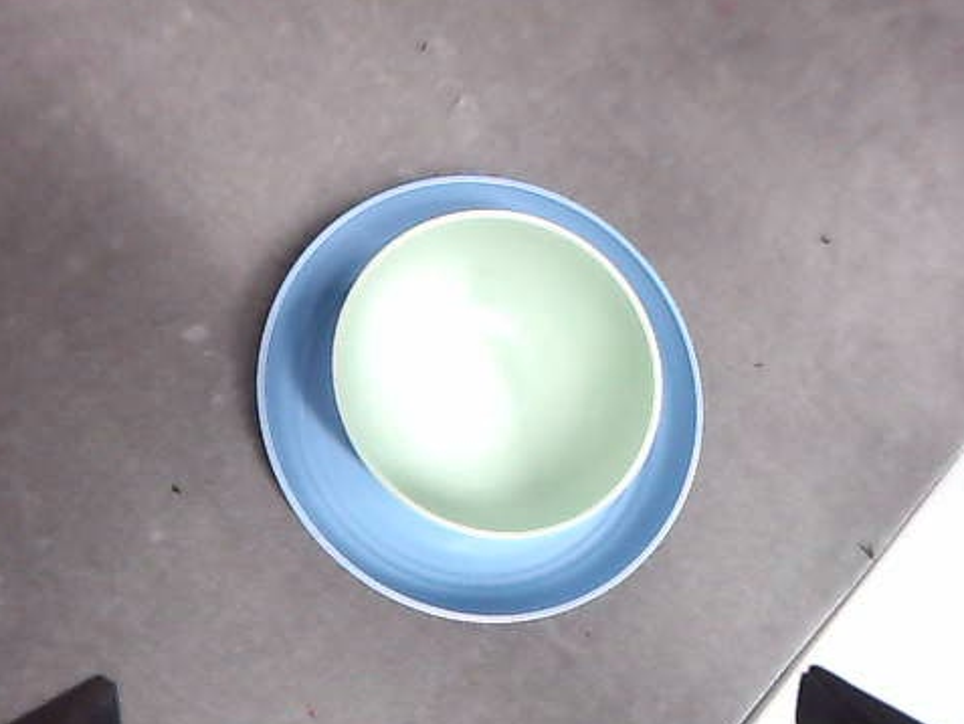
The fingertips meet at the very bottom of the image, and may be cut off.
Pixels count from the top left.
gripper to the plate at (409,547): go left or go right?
left
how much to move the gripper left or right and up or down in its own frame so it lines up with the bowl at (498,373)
1.6 cm to the right, then 3.2 cm down
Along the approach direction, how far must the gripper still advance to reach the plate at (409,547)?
~25.9 cm
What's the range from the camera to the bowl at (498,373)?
~42.2 cm
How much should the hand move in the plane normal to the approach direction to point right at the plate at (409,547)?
2.4 cm to the left, then 9.8 cm down
